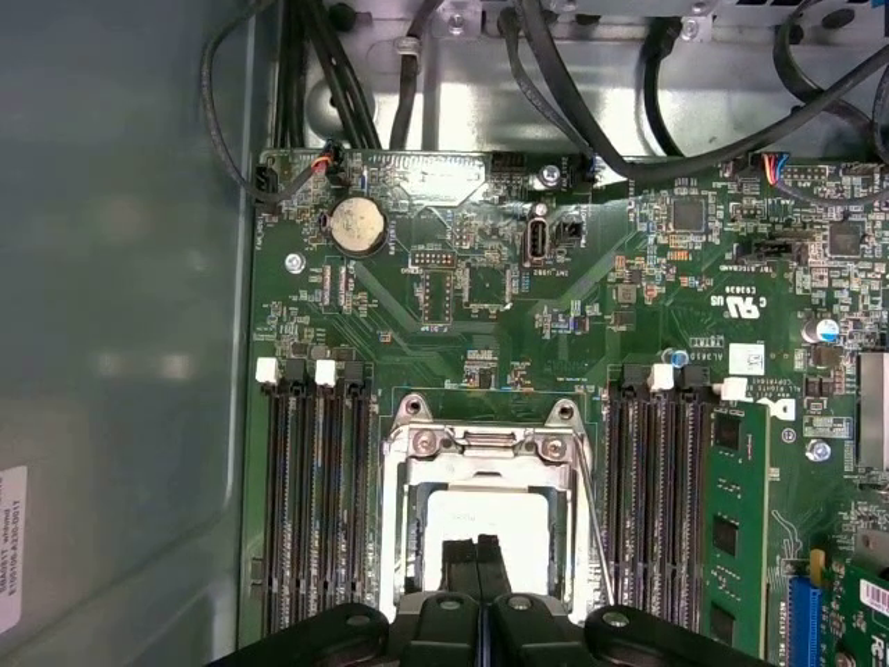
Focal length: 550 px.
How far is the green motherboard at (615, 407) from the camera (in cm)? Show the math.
True size ≈ 22.5 cm
Endpoints: (247, 394), (858, 417)
Size in the image = √((858 − 247)² + (417 − 394)²) = 611 px
Distance = focal length × true size ÷ size in the image = 550 × 22.5 ÷ 611 = 20.3 cm
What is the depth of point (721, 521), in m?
0.184
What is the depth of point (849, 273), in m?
0.202
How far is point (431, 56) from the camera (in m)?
0.223
